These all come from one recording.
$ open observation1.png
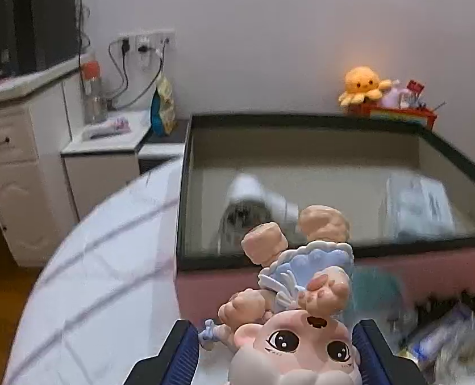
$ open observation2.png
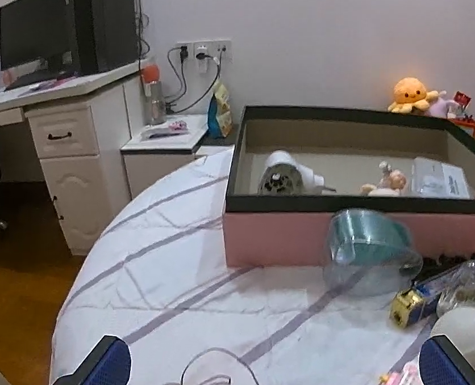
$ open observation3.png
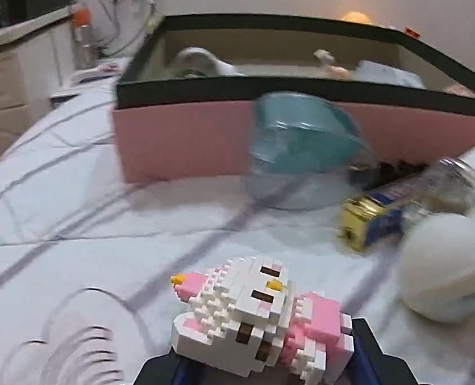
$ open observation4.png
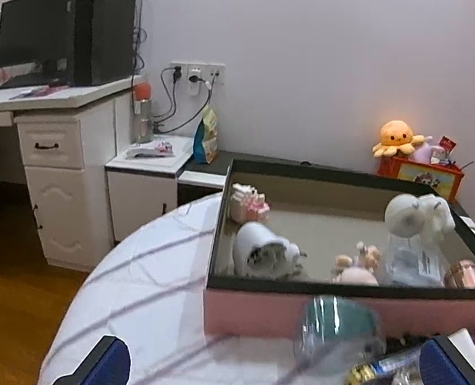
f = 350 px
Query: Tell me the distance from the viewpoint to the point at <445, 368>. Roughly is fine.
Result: Roughly 8 cm from the viewpoint.
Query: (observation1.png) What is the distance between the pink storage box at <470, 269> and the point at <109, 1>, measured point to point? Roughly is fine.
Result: About 152 cm apart.
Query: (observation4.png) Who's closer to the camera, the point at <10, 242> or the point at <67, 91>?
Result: The closer one is the point at <67, 91>.
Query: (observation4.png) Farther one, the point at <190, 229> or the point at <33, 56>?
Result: The more distant is the point at <33, 56>.
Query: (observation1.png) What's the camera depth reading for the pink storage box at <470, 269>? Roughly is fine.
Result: Approximately 20 cm.
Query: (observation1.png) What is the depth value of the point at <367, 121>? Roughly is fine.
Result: Roughly 39 cm.
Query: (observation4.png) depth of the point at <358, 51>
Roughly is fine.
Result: Estimated at 132 cm.
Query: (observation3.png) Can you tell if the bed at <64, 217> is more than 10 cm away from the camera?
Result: Yes
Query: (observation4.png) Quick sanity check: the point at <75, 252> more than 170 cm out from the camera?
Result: No
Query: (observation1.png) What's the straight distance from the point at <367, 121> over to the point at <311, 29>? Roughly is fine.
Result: I get 108 cm.
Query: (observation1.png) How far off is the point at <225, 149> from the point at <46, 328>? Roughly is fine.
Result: About 26 cm apart.
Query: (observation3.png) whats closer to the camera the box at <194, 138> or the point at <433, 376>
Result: Going with the point at <433, 376>.
